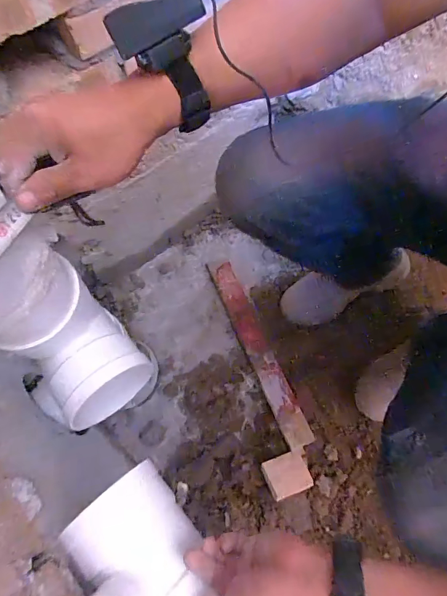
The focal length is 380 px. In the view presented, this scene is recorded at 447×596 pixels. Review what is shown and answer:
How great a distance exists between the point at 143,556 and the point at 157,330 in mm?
489

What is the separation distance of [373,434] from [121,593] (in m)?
0.548

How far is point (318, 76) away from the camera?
349 mm

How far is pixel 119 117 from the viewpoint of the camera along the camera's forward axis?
28.6 centimetres

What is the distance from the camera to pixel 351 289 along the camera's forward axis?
0.837m

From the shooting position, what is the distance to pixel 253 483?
2.316 ft

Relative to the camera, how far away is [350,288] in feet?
2.751

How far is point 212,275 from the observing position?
0.894 meters

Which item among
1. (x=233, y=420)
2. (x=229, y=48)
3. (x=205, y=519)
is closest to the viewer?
(x=229, y=48)

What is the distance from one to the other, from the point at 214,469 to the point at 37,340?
1.482ft

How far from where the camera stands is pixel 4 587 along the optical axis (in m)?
0.306

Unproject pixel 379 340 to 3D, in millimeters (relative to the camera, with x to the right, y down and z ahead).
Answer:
(320, 88, 787)

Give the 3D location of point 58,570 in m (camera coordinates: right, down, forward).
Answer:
(-0.165, 0.272, 0.382)

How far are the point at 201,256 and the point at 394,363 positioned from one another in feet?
1.578

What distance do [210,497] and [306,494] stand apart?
0.577ft

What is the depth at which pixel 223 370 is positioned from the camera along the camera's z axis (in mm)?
812

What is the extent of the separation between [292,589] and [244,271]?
65.9 centimetres

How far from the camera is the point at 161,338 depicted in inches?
32.27

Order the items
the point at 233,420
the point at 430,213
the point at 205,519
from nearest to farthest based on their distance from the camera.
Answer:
1. the point at 430,213
2. the point at 205,519
3. the point at 233,420

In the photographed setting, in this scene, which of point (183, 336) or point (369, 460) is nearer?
point (369, 460)

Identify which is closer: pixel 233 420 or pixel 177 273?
pixel 233 420

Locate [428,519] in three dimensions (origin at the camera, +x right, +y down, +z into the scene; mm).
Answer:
(339, 368, 640)

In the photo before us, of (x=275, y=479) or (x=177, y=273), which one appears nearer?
(x=275, y=479)
